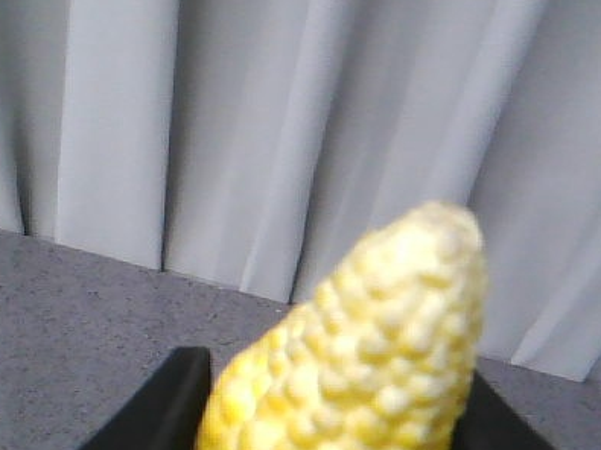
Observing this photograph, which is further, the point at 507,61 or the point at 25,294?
the point at 25,294

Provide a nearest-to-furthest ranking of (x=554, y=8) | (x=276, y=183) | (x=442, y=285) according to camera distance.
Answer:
(x=442, y=285) < (x=554, y=8) < (x=276, y=183)

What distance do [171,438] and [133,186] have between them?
567mm

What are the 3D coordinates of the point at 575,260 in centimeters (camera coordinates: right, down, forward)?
(22.6, 3.0, 61.6)

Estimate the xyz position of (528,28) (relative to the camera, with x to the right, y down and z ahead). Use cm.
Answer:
(15.3, -13.3, 50.4)

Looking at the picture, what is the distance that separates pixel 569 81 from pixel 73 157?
394 millimetres

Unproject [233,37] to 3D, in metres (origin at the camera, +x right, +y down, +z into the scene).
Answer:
(-0.049, -0.138, 0.555)

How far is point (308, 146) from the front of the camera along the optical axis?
59.2 cm

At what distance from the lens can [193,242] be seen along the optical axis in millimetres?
688

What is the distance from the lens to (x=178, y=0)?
1.760 ft

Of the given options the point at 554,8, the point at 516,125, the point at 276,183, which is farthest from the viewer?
the point at 276,183

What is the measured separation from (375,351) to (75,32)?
522 millimetres

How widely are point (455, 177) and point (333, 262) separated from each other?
0.150 m

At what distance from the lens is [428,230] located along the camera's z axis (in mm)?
86

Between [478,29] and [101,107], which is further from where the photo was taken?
[101,107]

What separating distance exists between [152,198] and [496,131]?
11.51 inches

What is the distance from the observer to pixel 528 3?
49.2cm

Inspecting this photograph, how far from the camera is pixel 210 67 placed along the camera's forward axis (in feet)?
1.892

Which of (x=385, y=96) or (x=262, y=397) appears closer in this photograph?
(x=262, y=397)

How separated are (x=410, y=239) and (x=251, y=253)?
1.927 ft

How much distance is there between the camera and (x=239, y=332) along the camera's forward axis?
2.218ft

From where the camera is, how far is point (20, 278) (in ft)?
2.246

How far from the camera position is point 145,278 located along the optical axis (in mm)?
706
